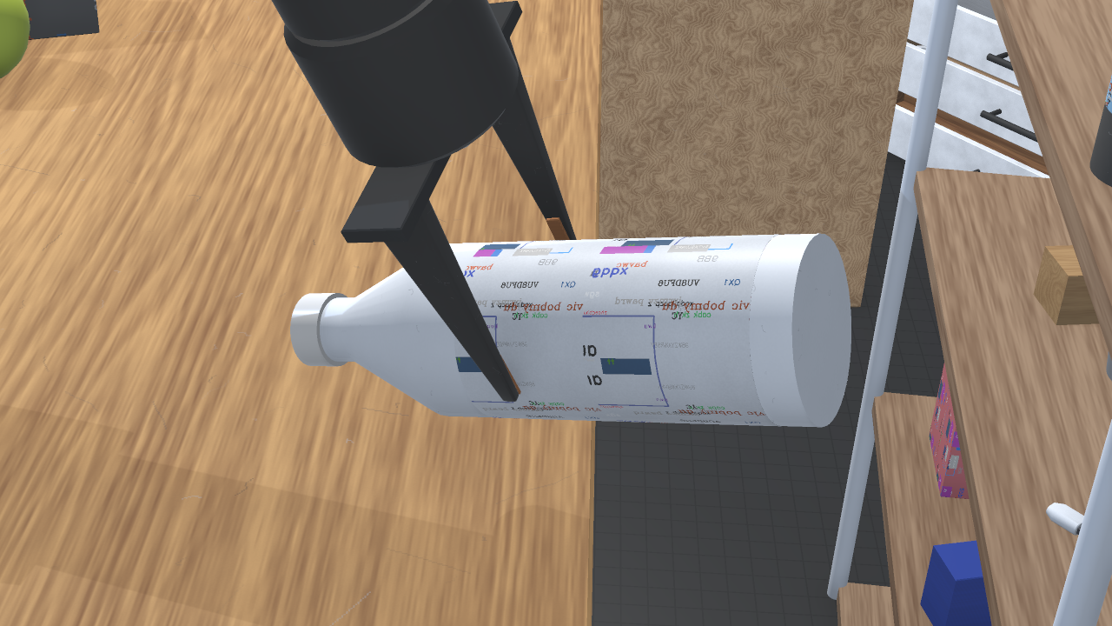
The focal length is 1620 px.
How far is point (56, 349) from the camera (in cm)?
78.6
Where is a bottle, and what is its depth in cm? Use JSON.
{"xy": [613, 330], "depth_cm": 56.6}
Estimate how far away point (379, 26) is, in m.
0.486
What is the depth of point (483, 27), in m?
0.509
